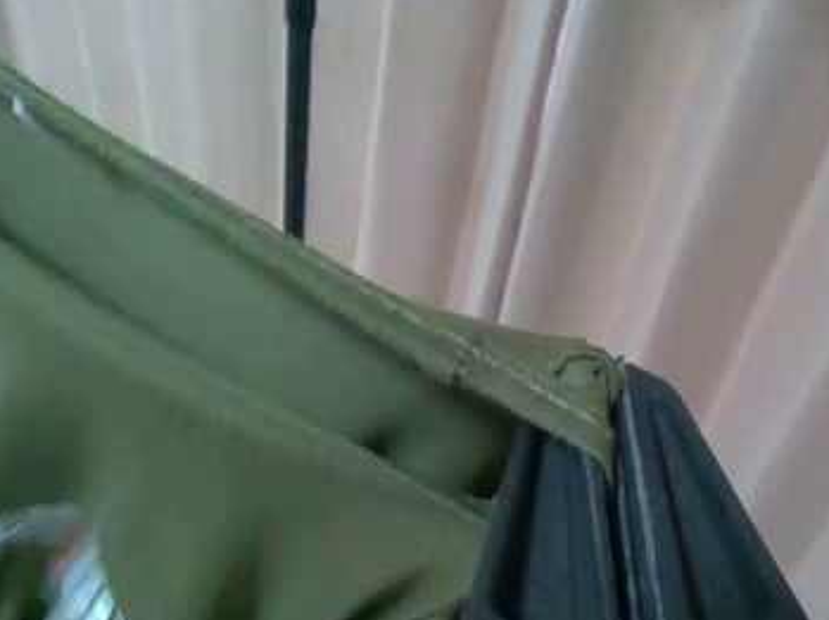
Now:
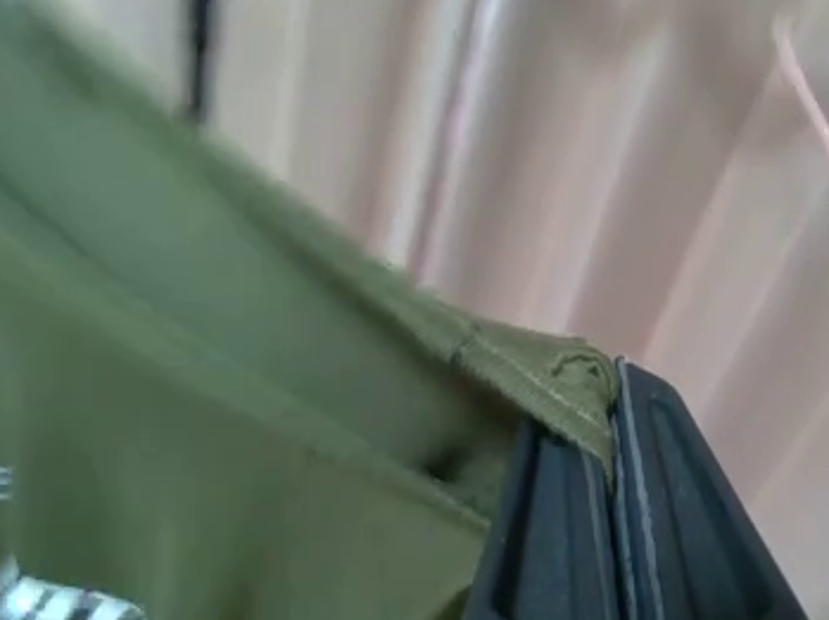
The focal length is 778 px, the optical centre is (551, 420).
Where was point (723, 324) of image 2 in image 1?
out of view
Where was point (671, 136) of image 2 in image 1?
[777, 99]
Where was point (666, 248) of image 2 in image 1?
[772, 218]
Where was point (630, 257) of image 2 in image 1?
[734, 230]
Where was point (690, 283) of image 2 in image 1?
[798, 255]
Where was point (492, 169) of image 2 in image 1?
[588, 144]
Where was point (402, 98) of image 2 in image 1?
[494, 76]
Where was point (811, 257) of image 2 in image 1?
out of view
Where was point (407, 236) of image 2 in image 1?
[501, 217]
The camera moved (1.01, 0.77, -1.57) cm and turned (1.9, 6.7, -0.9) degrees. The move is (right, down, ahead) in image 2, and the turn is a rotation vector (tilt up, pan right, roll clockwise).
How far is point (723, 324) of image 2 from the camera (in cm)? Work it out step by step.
Same point in image 1: out of view, so can't triangulate
Depth ≈ 78.5 cm
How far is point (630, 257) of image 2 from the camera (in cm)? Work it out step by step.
Same point in image 1: (734, 230)
Lens distortion: small
With the camera's turn undone = (734, 230) rotated by (-1.9, -6.7, 0.9) degrees = (642, 263)
Parallax in x = 642 - 630 = 12 px
Pixels from centre = 642 - 551 = 91 px
Depth = (focal length · move right - pixels from centre · move ahead) / parallax = (778 · 1.01 - 91 · (-1.57)) / 12 = (785.78 - (-142.87)) / 12 = 928.65 / 12 = 77.4 cm
